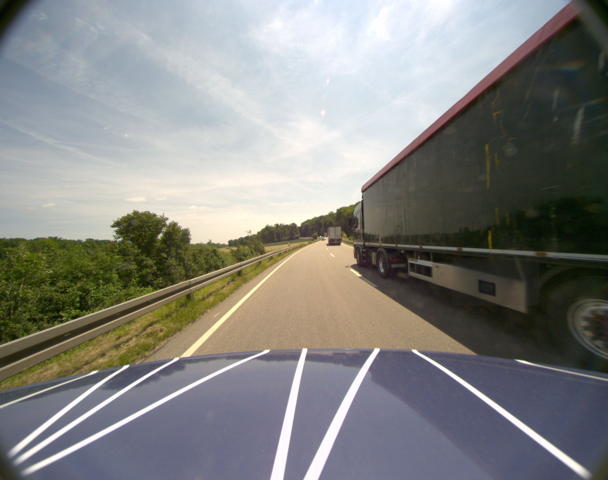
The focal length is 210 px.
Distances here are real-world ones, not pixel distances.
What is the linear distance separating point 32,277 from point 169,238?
621cm

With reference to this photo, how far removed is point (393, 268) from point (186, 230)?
12496 millimetres

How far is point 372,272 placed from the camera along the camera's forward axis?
9.34 meters

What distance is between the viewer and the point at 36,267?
6.39 metres

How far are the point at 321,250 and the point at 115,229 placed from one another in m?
22.0

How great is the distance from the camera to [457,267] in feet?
18.7

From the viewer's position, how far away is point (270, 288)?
7.58 metres

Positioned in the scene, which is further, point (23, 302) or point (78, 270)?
point (78, 270)

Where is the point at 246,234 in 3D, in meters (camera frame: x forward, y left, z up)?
(27.98, 7.68, 1.09)

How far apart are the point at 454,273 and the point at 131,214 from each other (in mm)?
14199

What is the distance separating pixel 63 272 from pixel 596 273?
1218 centimetres

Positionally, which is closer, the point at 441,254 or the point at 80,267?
the point at 441,254

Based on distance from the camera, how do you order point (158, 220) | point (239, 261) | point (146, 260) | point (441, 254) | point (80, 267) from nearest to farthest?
point (441, 254), point (80, 267), point (146, 260), point (158, 220), point (239, 261)

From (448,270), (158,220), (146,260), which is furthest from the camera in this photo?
(158,220)

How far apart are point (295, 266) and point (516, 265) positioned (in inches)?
440

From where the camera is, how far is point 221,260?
17.0m

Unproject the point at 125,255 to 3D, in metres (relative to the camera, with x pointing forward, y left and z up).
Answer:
(9.31, 7.84, -0.55)

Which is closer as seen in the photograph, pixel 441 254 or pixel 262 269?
pixel 441 254

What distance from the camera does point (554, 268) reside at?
94.9 inches

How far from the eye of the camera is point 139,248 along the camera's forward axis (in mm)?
11176

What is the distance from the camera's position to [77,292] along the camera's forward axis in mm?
7193

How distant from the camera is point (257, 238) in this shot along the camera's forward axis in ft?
92.9

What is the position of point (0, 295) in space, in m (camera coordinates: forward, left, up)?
(5.07, 7.23, -1.25)
